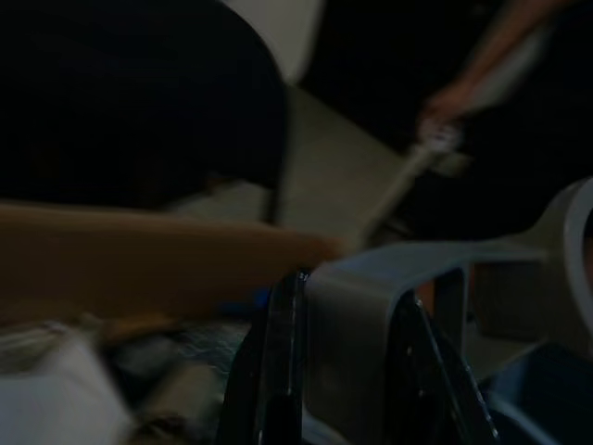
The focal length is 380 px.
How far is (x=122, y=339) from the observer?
12.41 inches

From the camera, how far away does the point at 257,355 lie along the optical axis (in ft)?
0.237

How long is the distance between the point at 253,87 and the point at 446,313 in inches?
14.99

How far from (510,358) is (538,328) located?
0.013 metres

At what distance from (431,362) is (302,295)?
0.105 feet

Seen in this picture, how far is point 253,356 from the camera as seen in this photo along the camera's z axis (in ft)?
0.239

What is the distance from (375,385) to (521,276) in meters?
0.066

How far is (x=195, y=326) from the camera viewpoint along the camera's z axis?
1.072 feet

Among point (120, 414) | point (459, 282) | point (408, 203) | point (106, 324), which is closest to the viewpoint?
point (459, 282)

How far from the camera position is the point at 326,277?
0.303ft

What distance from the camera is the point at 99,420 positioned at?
21.9cm

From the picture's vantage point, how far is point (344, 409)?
0.289 ft

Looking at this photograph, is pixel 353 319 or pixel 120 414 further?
pixel 120 414

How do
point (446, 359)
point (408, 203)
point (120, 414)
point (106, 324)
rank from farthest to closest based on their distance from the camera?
point (408, 203) > point (106, 324) > point (120, 414) > point (446, 359)

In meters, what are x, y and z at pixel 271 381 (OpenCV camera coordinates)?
(-0.005, 0.028, 0.065)

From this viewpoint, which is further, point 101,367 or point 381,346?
point 101,367

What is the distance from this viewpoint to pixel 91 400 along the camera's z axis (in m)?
0.230

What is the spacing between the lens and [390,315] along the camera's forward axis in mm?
80

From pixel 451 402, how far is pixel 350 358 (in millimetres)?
25

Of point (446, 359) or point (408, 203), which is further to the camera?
point (408, 203)

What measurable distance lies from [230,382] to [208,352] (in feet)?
0.811

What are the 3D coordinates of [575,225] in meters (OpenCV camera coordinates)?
(0.082, 0.001, 0.111)

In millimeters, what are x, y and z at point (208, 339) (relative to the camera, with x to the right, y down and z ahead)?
(-76, 98, 311)
